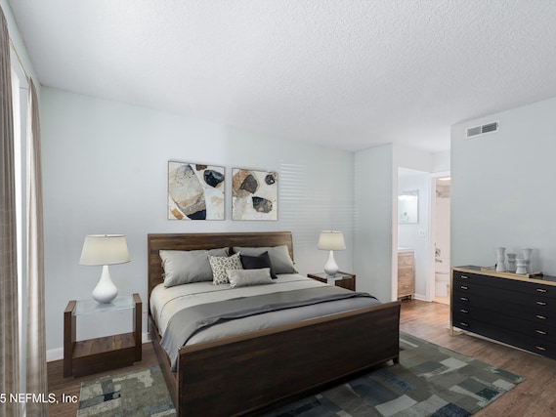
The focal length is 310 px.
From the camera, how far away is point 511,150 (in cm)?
333

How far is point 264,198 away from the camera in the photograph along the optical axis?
4317mm

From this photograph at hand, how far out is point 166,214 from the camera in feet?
11.8

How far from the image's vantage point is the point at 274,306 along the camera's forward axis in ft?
7.99

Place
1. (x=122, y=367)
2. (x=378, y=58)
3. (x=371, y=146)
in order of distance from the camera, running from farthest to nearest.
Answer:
(x=371, y=146), (x=122, y=367), (x=378, y=58)

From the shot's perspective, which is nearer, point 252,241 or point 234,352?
point 234,352

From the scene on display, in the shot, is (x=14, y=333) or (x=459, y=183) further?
(x=459, y=183)

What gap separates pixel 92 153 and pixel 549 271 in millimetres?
4808

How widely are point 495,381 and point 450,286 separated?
1.22m

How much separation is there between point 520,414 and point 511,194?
86.1 inches

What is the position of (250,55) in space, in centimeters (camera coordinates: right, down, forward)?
(-21, -117, 234)

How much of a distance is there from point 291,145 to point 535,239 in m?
3.17

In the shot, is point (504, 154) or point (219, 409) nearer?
point (219, 409)

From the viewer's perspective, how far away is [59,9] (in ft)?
6.21

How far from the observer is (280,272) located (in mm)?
3805

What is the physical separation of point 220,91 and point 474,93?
245cm

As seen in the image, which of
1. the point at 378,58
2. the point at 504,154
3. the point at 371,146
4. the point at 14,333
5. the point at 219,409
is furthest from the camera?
the point at 371,146

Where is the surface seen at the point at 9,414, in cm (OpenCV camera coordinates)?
(-102, 79, 119)

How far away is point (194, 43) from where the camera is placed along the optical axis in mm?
2191

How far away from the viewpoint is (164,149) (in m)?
3.60

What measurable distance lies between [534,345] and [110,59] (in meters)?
4.52

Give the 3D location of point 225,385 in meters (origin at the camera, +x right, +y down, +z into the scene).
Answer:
(-0.33, 1.10, 1.91)

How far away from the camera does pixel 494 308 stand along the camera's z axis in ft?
10.5
